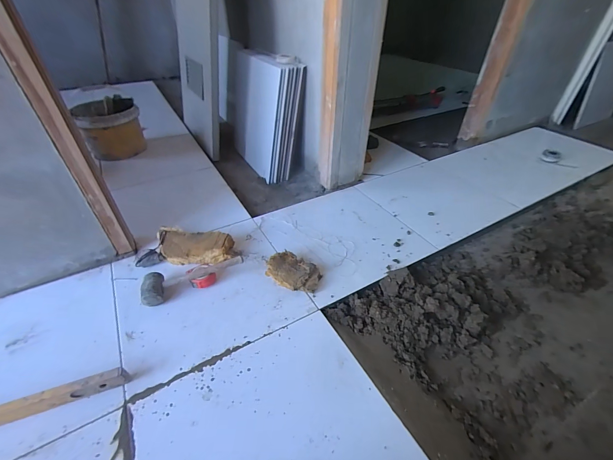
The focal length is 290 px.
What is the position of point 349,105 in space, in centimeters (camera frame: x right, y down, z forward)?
(16.3, -47.5, 112.6)

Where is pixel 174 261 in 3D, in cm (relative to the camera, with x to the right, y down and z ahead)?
(-43.5, 10.6, 95.6)

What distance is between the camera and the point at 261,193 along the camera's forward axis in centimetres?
138.1

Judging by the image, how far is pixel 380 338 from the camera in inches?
30.15

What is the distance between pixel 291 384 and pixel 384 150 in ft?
4.475

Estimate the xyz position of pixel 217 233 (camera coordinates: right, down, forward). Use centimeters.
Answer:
(-29.7, 1.2, 97.2)

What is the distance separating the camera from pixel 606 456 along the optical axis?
59.7cm

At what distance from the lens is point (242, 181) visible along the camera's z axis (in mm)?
1461

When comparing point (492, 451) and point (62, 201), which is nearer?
point (492, 451)

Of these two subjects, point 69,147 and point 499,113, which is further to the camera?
point 499,113

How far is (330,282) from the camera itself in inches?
35.35

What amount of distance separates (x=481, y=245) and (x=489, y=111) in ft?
3.163

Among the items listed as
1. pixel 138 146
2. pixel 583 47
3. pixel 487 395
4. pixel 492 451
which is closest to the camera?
pixel 492 451

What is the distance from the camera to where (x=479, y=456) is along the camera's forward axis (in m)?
0.576

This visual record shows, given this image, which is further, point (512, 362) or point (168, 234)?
point (168, 234)

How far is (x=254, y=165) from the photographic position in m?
1.565

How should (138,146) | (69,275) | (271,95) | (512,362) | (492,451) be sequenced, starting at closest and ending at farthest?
(492,451)
(512,362)
(69,275)
(271,95)
(138,146)

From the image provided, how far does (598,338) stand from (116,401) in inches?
49.37

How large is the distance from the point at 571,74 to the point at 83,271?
112.23 inches

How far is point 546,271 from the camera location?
97.6 cm

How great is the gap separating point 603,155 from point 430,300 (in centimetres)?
158.8

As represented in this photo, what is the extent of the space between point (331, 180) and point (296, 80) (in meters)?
0.445

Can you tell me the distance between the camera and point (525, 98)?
1.756 metres
